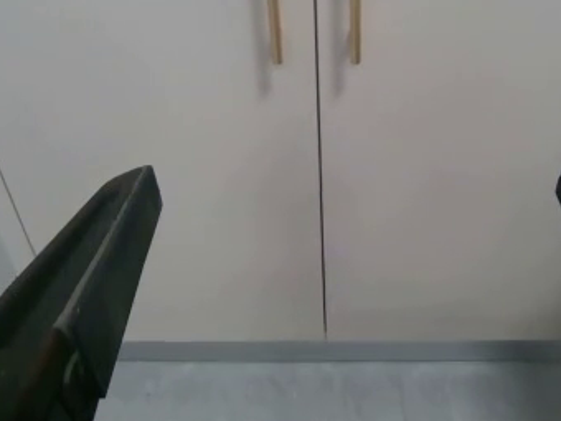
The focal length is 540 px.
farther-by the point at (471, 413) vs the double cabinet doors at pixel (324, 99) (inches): 9.5
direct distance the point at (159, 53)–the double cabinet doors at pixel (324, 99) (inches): 7.4
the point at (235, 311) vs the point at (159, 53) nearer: point at (159, 53)
